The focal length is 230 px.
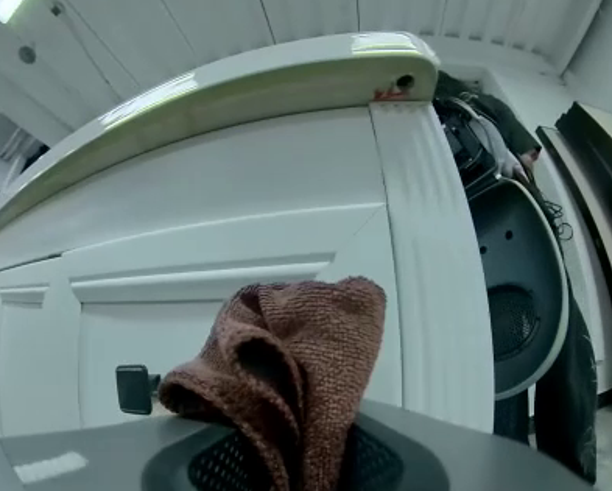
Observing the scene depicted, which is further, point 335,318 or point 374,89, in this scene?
point 374,89

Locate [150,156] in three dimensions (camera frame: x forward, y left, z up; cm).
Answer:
(20.2, 15.0, 9.0)

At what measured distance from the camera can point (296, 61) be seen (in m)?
0.15

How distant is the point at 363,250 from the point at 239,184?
100 mm

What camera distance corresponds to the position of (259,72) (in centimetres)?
15.5

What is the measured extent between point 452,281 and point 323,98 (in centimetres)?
16.0

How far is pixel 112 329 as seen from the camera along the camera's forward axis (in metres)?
0.14

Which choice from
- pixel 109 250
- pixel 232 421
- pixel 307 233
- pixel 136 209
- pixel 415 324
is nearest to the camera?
pixel 232 421

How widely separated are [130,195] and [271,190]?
14.3 centimetres

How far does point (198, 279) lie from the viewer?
5.30 inches

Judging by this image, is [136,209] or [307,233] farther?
[136,209]

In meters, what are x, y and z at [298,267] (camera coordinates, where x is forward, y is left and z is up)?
(0.125, 0.004, -0.012)

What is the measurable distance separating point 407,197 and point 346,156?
0.05 m

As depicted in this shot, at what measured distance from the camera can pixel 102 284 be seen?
15.0 cm

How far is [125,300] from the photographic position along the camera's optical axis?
0.481ft

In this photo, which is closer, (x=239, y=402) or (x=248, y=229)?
(x=239, y=402)

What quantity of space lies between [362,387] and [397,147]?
0.15 meters

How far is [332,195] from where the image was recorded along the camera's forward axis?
148 millimetres

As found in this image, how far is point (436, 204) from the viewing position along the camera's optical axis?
0.434ft

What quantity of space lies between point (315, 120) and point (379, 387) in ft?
0.61

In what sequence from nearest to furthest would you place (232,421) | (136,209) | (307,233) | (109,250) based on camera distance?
(232,421) < (307,233) < (109,250) < (136,209)

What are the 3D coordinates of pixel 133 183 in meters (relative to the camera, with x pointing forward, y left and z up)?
(0.194, 0.163, 0.063)

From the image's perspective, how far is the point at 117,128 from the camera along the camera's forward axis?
7.03 inches
